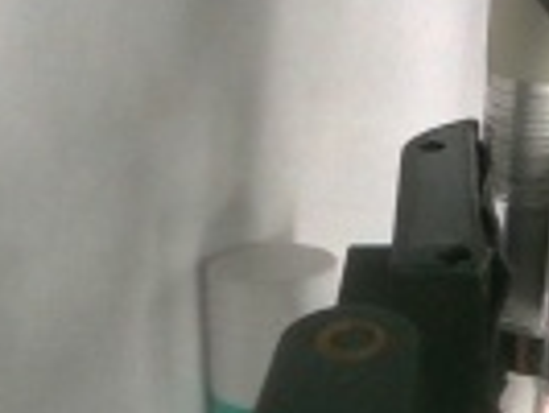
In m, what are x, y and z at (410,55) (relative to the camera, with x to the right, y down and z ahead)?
(0.035, -0.038, 0.224)

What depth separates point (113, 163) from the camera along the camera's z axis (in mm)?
168

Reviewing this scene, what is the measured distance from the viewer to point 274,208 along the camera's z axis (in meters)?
0.198

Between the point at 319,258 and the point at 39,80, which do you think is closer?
the point at 39,80

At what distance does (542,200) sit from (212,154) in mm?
106

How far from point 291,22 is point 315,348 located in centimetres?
13.3

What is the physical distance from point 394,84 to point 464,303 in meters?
0.151

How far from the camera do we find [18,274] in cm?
15.9

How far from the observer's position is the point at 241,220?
0.192 m

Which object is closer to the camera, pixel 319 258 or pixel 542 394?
pixel 542 394

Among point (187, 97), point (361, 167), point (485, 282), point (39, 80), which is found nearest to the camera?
point (485, 282)

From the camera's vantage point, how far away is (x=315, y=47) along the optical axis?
199 mm

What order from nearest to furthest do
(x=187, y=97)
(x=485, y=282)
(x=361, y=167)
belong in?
(x=485, y=282) < (x=187, y=97) < (x=361, y=167)

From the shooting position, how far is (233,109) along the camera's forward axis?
18.6 centimetres

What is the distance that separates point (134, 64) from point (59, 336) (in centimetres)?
4.9

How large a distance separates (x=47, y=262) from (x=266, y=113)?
5.5cm

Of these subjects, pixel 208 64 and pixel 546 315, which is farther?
pixel 208 64

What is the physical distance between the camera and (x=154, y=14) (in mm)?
168

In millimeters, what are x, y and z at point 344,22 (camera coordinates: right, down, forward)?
(16, -42, 205)

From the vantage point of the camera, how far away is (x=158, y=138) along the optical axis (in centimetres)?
17.4

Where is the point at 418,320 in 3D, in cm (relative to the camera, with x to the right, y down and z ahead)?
(1.3, 1.0, 7.7)

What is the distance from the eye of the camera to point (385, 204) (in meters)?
0.225

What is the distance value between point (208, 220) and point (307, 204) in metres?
0.028
